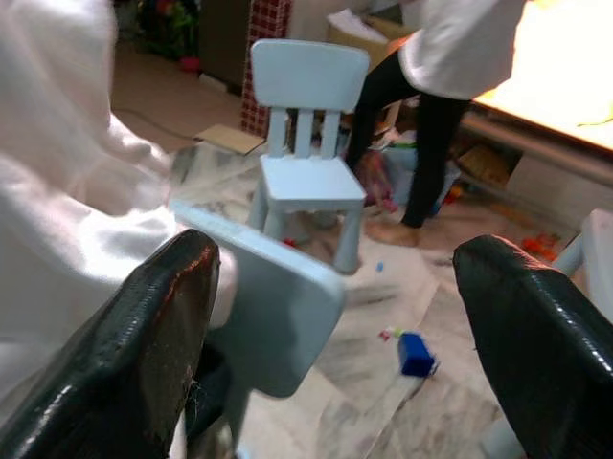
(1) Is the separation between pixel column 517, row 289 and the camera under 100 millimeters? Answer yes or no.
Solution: yes
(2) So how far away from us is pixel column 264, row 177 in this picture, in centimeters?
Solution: about 119.2 centimeters
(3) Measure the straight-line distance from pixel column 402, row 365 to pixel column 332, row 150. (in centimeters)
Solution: about 71.8 centimeters
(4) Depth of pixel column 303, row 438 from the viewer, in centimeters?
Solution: about 87.6 centimeters
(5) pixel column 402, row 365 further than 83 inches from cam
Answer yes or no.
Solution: no
